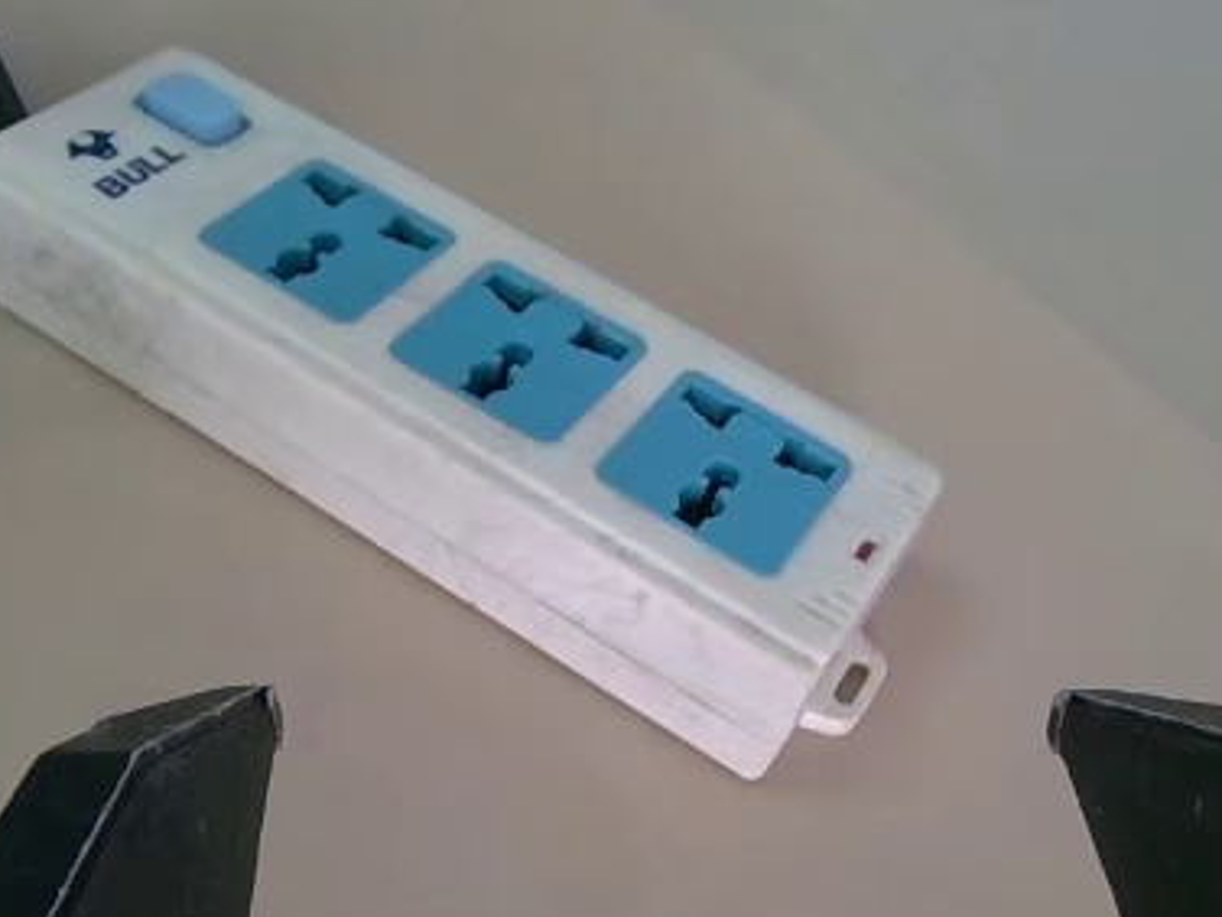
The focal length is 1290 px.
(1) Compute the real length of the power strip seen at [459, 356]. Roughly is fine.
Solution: From one end to the other, the power strip seen at [459, 356] is roughly 18 centimetres.
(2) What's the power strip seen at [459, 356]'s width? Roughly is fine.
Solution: The span of the power strip seen at [459, 356] from edge to edge is 7 centimetres.
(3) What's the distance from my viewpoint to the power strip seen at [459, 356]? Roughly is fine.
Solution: The picture puts the power strip seen at [459, 356] at a depth of 23 centimetres.
